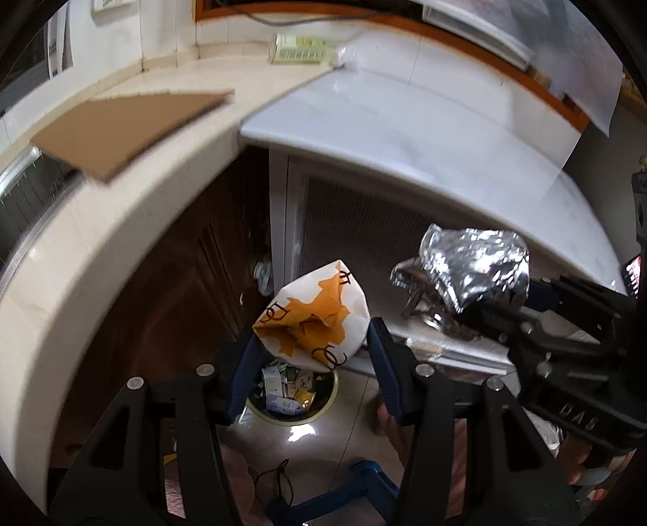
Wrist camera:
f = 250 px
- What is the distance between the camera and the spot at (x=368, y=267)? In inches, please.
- 12.6 in
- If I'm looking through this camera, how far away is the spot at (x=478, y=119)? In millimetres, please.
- 347 mm
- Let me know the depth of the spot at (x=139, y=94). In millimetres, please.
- 231 mm
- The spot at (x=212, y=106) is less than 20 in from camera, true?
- yes
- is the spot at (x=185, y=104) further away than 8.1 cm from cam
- yes
